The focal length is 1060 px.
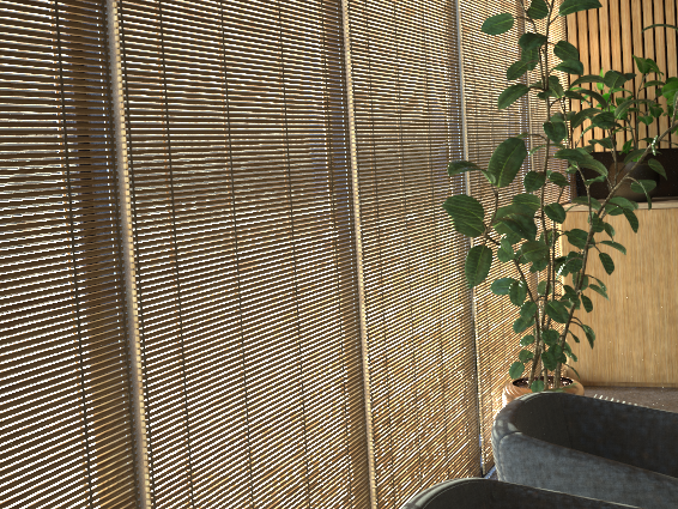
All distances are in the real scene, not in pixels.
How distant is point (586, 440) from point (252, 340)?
1.11m

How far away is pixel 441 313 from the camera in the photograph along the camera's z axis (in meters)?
4.88

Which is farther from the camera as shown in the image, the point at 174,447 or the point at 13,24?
the point at 174,447

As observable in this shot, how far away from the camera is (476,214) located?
486 cm

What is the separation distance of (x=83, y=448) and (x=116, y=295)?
0.36m

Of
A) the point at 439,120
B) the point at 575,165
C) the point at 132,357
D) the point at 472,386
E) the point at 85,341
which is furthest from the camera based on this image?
the point at 575,165

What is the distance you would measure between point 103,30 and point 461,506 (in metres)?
1.40

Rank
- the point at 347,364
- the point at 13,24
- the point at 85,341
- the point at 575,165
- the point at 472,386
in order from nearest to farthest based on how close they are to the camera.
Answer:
1. the point at 13,24
2. the point at 85,341
3. the point at 347,364
4. the point at 472,386
5. the point at 575,165

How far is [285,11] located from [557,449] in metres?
1.63

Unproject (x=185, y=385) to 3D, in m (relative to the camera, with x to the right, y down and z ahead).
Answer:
(-0.40, 0.34, 2.86)

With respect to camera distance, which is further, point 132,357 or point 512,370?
point 512,370

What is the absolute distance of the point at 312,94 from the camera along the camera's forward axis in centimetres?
363

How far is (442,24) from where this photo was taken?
5.00 metres

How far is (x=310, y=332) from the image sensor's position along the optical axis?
359 cm

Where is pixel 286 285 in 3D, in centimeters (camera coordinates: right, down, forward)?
(-16, 10, 343)

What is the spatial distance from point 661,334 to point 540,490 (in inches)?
195

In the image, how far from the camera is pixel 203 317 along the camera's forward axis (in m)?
2.95

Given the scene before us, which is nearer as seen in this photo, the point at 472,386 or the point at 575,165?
the point at 472,386

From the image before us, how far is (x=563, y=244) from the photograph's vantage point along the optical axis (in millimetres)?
7380

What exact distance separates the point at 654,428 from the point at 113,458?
1.69m

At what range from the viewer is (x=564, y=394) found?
3.38 m

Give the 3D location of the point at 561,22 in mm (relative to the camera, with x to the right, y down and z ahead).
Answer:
(1630, -1705, 7640)

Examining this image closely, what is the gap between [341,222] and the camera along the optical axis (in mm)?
3844
